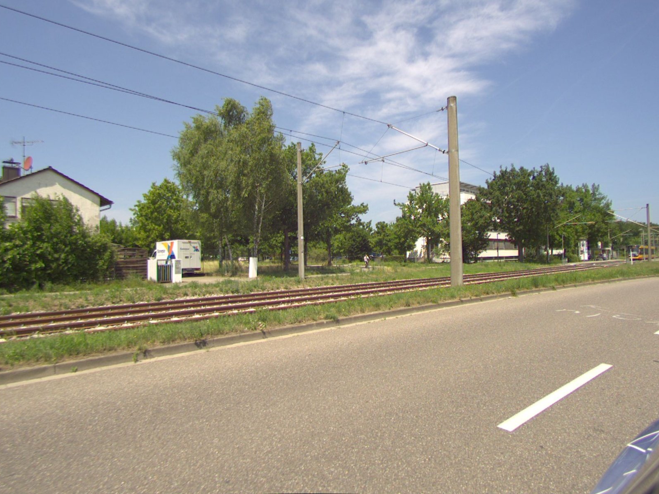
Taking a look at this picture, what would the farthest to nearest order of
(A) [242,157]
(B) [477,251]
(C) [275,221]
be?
(B) [477,251] → (C) [275,221] → (A) [242,157]

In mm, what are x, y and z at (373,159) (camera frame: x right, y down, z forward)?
(1960, -3802, 18553)

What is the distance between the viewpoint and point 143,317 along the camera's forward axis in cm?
1056

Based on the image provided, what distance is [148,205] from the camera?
5134 centimetres

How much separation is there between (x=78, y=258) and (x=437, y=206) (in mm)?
44427

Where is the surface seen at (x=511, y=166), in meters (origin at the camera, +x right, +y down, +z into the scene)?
(24.46, -10.50, 56.08)

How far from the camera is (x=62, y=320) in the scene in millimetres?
10444

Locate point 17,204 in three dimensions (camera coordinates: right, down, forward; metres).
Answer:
(-19.22, -2.51, 24.30)

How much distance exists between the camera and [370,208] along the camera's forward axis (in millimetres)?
54667

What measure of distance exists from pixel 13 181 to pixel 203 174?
38.0 ft

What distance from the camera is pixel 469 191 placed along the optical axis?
227 ft

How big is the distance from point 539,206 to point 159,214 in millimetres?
50809

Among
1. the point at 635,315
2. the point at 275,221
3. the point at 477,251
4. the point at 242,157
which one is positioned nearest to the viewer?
the point at 635,315

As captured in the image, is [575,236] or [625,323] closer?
[625,323]

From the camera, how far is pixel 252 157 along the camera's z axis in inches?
1012

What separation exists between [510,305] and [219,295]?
36.2ft

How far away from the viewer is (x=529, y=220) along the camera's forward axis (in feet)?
190

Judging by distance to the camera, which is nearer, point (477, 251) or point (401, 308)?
point (401, 308)

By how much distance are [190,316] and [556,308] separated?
9.51 meters

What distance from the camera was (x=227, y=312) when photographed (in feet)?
39.7

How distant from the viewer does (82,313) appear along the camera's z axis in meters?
12.1

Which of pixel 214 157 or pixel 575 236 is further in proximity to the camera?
pixel 575 236

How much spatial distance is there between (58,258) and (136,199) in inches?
1468
